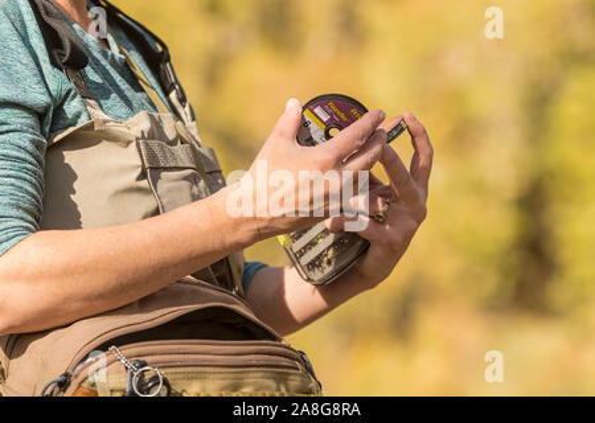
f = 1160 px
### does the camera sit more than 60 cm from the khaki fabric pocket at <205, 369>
Yes

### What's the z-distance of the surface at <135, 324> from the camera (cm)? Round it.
The surface at <135, 324> appears at a camera distance of 103 cm.

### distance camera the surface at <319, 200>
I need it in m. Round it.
The surface at <319, 200> sits 1.04 m from the camera.

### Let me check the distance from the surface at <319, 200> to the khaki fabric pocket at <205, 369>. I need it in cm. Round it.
The surface at <319, 200> and the khaki fabric pocket at <205, 369> sit about 18 cm from each other.

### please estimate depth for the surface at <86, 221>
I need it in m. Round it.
In camera coordinates, the surface at <86, 221> has a depth of 1.08 m.

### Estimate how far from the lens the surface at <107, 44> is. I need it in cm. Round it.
The depth of the surface at <107, 44> is 125 cm.

